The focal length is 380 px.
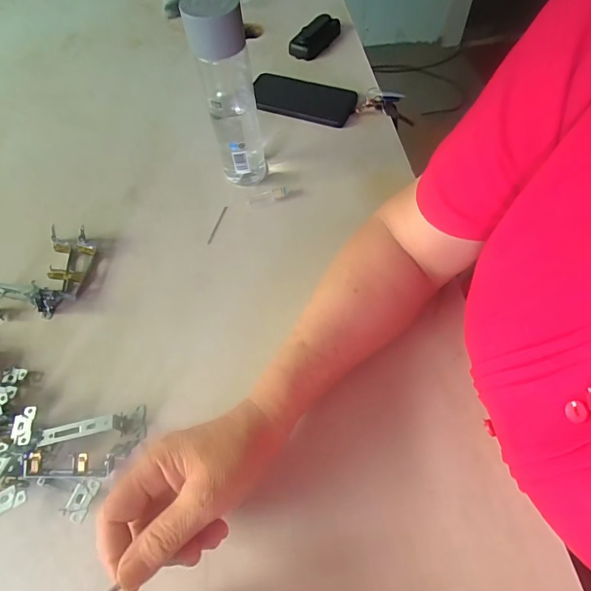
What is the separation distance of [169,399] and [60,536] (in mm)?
137

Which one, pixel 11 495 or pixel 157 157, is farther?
pixel 157 157

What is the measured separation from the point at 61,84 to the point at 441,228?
678mm

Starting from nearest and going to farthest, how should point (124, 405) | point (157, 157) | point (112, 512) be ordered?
point (112, 512) → point (124, 405) → point (157, 157)

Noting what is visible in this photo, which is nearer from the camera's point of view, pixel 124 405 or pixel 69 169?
pixel 124 405

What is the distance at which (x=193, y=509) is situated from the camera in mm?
240

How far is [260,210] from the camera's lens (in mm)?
491

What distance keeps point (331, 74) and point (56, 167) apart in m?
0.523

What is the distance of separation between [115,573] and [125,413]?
15.7cm

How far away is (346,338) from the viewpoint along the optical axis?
1.057ft

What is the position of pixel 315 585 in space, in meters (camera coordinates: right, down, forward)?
(0.016, 0.223, 0.291)

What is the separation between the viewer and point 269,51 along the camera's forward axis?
2.576 feet

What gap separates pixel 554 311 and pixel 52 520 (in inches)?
16.43

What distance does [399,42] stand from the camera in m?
2.195

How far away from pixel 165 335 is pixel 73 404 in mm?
108

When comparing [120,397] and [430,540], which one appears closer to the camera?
[430,540]

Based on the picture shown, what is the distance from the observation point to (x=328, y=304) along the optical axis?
328 mm

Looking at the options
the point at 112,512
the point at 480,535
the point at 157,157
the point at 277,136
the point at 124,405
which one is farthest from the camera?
the point at 157,157

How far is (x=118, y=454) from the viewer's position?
332 mm

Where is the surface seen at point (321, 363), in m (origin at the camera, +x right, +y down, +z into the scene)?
(0.021, 0.056, 0.310)

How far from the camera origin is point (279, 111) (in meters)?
0.586

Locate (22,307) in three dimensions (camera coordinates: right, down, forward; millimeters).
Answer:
(-310, 14, 429)

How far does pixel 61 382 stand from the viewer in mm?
385
